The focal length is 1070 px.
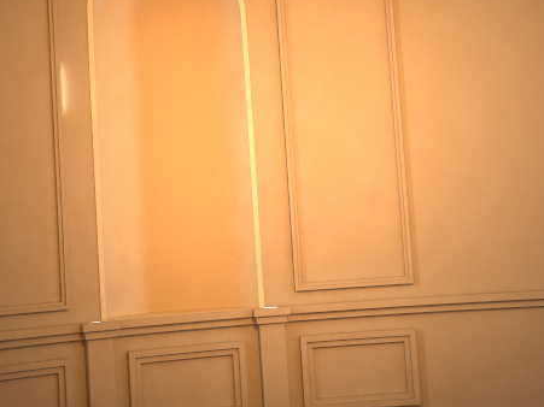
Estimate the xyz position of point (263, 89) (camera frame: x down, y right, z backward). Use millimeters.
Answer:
(-685, -50, -6393)

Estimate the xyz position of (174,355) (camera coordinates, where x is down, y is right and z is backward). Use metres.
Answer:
(0.87, -0.56, -6.15)

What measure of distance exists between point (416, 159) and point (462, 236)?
0.53 meters

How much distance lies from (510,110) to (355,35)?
1.03 m

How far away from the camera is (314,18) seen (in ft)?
21.2

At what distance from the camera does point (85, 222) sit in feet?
19.7

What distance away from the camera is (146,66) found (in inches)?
263

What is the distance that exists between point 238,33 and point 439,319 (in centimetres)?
210

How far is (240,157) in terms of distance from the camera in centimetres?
648

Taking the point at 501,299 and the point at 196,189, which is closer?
the point at 501,299

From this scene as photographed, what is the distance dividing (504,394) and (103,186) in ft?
8.69

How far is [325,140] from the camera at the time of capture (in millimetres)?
6419

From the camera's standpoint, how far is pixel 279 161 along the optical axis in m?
6.39

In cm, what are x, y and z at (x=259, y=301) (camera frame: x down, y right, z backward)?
(57, -7, -632)

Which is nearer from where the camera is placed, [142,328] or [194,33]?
[142,328]

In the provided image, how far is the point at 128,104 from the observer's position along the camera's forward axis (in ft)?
21.6

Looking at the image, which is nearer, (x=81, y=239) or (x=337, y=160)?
(x=81, y=239)

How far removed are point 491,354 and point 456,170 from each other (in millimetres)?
1101

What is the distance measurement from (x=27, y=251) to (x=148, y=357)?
92cm

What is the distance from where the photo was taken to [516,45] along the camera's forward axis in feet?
20.7

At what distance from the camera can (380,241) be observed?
640cm
